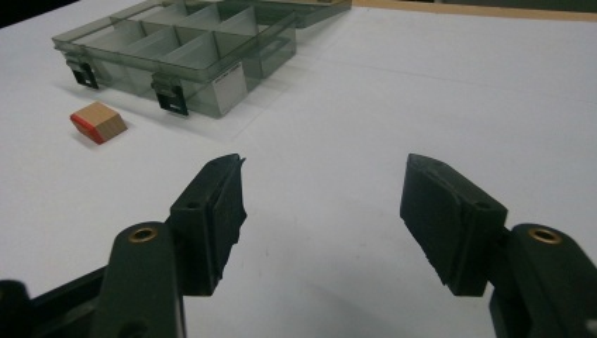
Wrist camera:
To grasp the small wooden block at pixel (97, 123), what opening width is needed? ~2.8 centimetres
